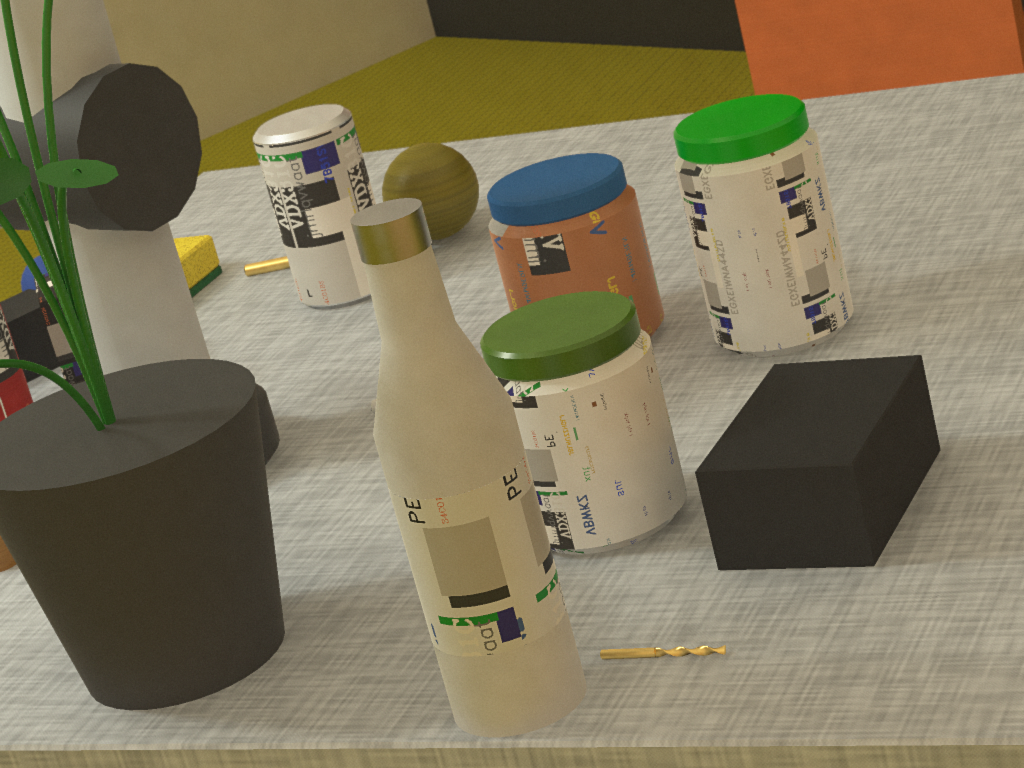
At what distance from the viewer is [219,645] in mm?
1198

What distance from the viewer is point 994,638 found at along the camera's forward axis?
107.6 centimetres

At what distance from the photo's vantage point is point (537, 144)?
1929 millimetres

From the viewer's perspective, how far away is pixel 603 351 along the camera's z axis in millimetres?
1211

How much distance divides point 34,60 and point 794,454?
47.3 cm

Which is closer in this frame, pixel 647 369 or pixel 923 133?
pixel 647 369

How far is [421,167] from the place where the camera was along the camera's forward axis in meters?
1.73

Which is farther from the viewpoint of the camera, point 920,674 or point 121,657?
point 121,657

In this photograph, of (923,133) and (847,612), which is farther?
(923,133)

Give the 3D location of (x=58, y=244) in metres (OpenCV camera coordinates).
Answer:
(-0.207, -0.064, 1.174)

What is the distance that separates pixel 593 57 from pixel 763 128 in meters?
3.97

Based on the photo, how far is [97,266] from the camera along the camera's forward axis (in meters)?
1.40

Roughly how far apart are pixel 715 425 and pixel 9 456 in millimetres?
377

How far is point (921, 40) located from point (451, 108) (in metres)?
1.45

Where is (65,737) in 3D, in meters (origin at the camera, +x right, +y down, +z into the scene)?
(-0.209, 0.165, 1.202)

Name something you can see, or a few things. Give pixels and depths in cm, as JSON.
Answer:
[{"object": "jar", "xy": [762, 225], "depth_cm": 138.9}]

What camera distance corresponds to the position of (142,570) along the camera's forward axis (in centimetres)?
116.6

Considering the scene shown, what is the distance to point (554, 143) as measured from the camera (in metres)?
1.92
